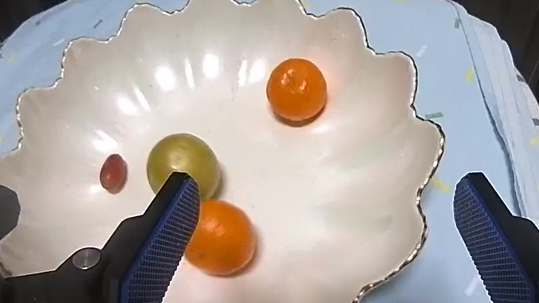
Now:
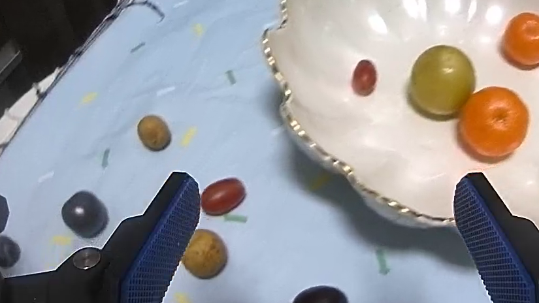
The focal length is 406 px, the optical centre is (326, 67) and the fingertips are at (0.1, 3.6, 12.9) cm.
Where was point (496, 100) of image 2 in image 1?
[210, 218]
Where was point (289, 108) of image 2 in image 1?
[8, 241]
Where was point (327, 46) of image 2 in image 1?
[73, 147]
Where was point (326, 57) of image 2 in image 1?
[72, 160]
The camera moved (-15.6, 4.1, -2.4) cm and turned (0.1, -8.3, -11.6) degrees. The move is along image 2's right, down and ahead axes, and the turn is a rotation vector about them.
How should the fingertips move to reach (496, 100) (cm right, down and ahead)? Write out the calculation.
Same point in image 1: (210, 218)
Lens distortion: too large to triangulate
Estimated depth ≈ 24.1 cm
Right of the camera ≈ 10.8 cm
Down from the camera ≈ 2.1 cm
From the fingertips = (right, down, depth) - fingertips = (10.8, 2.1, 24.1) - (0.1, 3.6, 12.9) = (10.7, -1.5, 11.2) cm
Would the fingertips close on that exact spot? no
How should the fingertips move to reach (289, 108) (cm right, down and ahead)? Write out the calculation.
Same point in image 1: (8, 241)
Lens distortion: too large to triangulate
Estimated depth ≈ 20.8 cm
Right of the camera = (x - centre x) × depth / focal length = (289 - 326) × 20.8 / 406 = -1.9 cm
Down from the camera = (y - centre y) × depth / focal length = (108 - 67) × 20.8 / 406 = 2.1 cm
From the fingertips = (right, down, depth) - fingertips = (-1.9, 2.1, 20.8) - (0.1, 3.6, 12.9) = (-2.0, -1.5, 7.9) cm
Would the fingertips close on that exact spot? no
